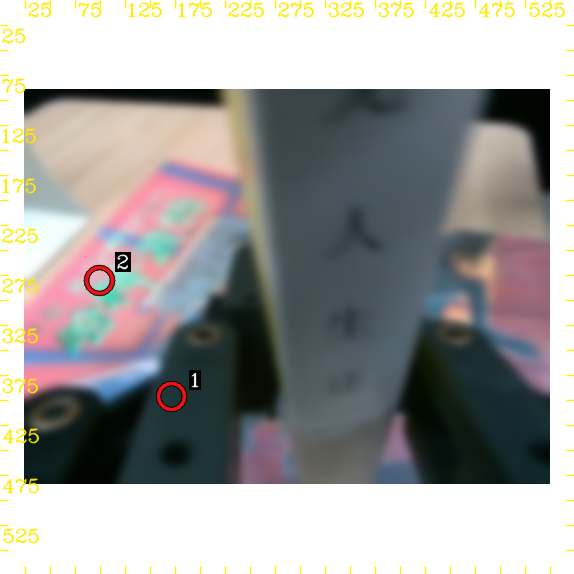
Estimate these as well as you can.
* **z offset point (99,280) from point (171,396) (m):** 0.140
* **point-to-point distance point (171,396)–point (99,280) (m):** 0.162
